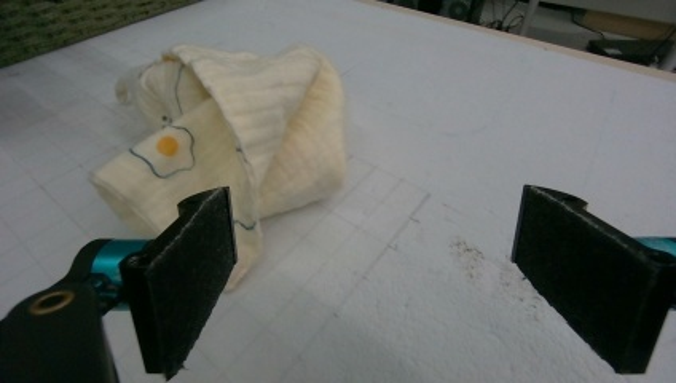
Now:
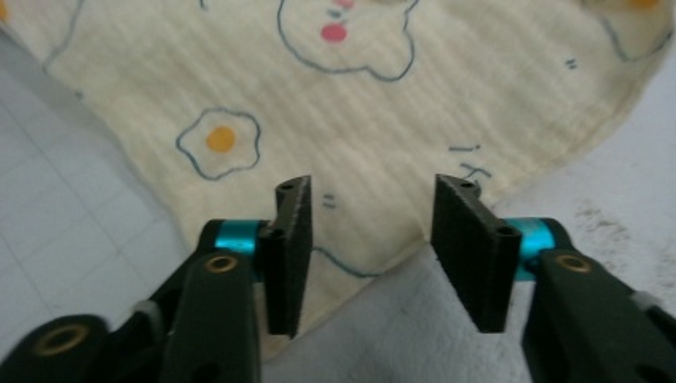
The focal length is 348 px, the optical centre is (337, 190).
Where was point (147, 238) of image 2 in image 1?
hidden
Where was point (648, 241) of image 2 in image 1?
[495, 258]
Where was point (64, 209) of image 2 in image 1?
hidden
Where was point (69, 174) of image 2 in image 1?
hidden
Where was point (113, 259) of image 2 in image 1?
hidden
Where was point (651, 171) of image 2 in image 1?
[499, 214]
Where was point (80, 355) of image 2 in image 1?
on the gripper
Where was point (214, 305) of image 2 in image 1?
on the gripper
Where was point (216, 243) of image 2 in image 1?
on the gripper
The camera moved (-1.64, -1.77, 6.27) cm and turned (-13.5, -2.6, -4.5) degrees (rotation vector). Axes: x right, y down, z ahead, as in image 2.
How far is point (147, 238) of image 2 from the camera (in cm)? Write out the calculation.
In image 1: hidden, so can't triangulate
Depth by eye ≈ 11.4 cm
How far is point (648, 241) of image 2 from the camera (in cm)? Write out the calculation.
In image 1: (495, 258)
Lens distortion: small
With the camera's turn undone = (495, 258) rotated by (13.5, 2.6, 4.5) degrees = (508, 189)
Shift in x = 508 - 648 = -140 px
Pixels from centre = 508 - 337 = 171 px
Depth = (focal length * move right - pixels from centre * move ahead) / shift = (348 * (-1.64) - 171 * 6.27) / (-140) = (-570.72 - 1072.17) / (-140) = -1642.89 / (-140) = 11.7 cm
